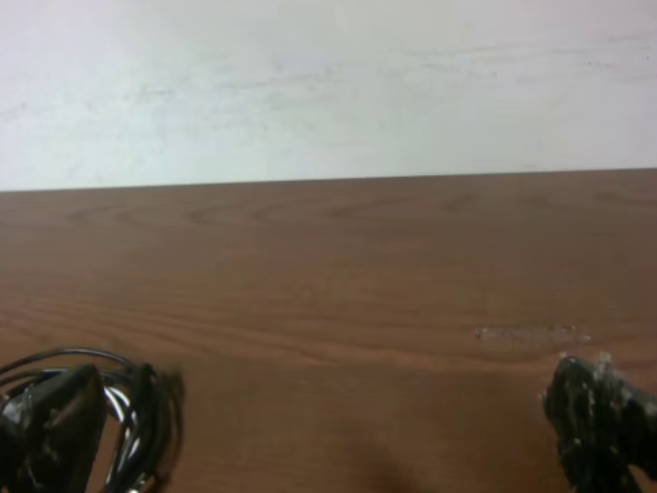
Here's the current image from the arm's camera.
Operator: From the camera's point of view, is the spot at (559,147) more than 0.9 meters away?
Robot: No.
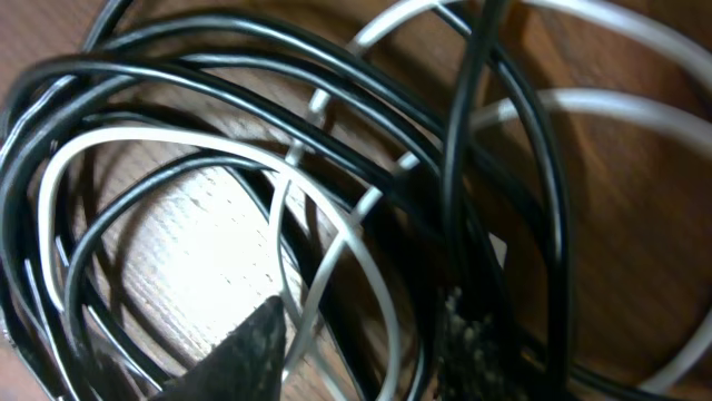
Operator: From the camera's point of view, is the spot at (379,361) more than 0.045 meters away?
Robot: Yes.
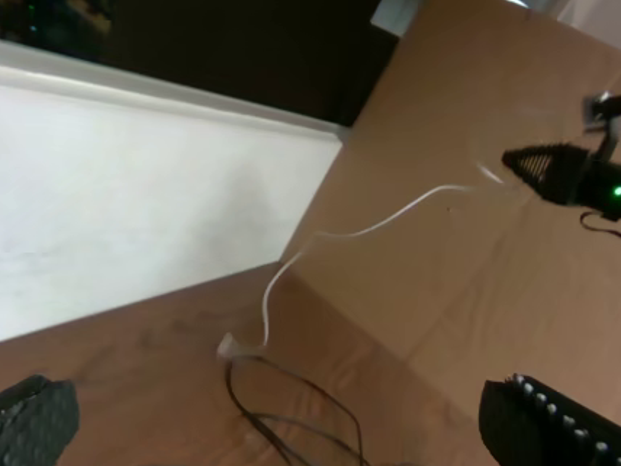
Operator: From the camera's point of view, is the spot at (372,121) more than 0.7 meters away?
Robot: Yes.
